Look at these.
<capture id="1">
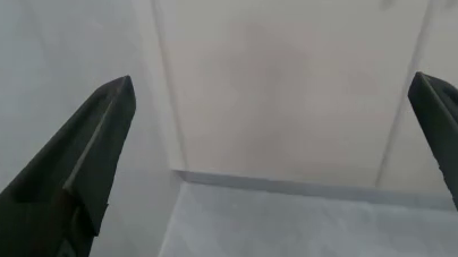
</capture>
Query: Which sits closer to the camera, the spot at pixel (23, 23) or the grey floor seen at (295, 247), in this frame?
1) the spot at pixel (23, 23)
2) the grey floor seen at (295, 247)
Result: 1)
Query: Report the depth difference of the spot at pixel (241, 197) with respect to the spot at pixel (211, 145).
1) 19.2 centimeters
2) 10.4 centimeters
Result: 1)
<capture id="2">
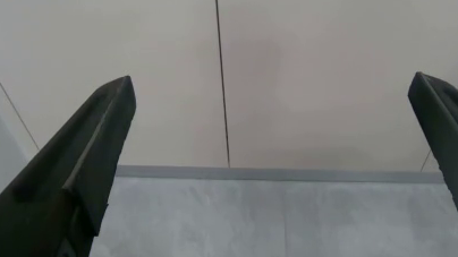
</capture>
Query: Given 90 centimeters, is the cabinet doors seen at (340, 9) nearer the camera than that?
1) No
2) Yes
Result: 2)
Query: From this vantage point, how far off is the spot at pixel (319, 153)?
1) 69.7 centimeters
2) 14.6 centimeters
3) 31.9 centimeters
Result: 1)
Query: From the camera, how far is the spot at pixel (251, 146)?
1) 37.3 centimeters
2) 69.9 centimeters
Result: 2)
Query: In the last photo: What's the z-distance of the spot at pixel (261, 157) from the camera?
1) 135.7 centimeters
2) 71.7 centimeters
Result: 2)
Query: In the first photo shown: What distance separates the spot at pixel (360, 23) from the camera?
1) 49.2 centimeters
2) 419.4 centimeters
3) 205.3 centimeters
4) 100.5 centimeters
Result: 1)
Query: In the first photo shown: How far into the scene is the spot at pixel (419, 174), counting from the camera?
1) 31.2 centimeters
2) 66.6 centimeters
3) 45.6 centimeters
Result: 2)
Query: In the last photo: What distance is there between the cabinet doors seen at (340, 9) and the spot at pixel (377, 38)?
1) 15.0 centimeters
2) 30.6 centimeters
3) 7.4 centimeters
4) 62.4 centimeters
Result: 3)
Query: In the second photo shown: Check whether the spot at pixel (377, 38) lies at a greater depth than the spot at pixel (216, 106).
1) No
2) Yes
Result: 1)
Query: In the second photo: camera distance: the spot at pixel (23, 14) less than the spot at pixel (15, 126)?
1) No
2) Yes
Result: 2)
